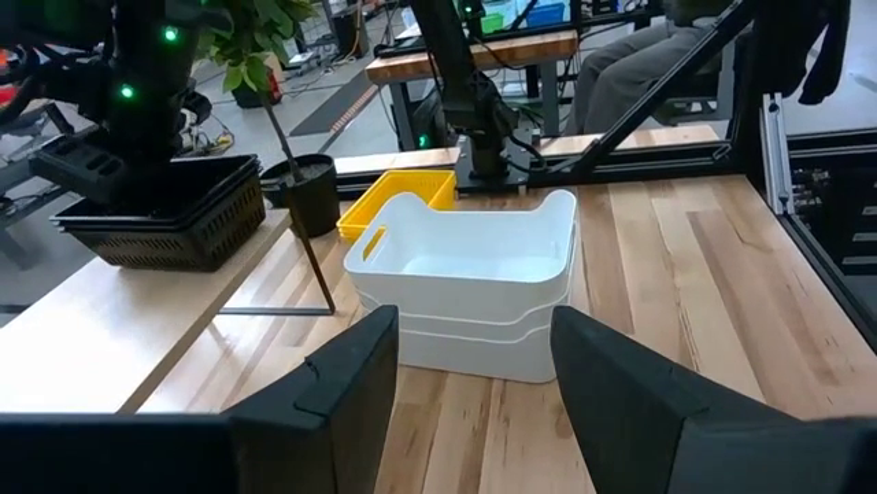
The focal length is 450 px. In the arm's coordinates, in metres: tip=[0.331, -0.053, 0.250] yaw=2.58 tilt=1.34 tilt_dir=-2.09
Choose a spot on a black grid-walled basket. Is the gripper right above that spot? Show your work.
Black grid-walled basket: at (173, 218)
Going straight down, the gripper lands: below the picture
Error right in the picture ≈ -0.238 m
Error up in the picture ≈ 0.224 m
Picture right, in the arm's axes = (cos(yaw), sin(yaw)) = (cos(2.58), sin(2.58)) = (-0.846, 0.533)
Picture up, in the arm's axes = (-sin(yaw), cos(yaw)) = (-0.533, -0.846)
Move = error right × picture right + error up × picture up = -0.238 × (-0.846, 0.533) + 0.224 × (-0.533, -0.846) = (0.082, -0.316) m
New position = tip + move = (0.331, -0.053) + (0.082, -0.316) = (0.413, -0.369) m
Distance to move = √(0.082² + (-0.316)²) = 0.326 m
Lined up (within 0.02 m)? 0.326 ≥ 0.02, so no
